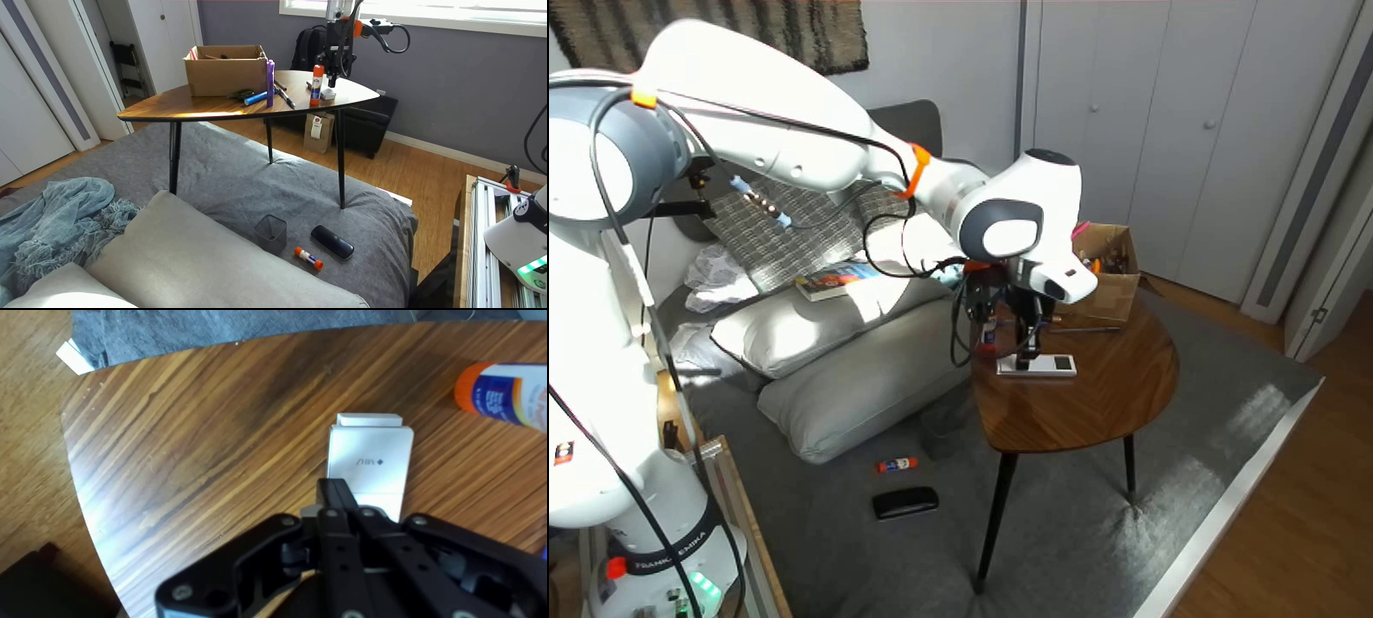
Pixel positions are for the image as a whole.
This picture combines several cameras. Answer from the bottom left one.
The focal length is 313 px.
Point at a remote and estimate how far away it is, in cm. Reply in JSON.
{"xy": [371, 453], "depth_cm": 16.7}
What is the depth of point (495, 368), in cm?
14.7
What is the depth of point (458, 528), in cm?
11.5
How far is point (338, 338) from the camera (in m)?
0.17
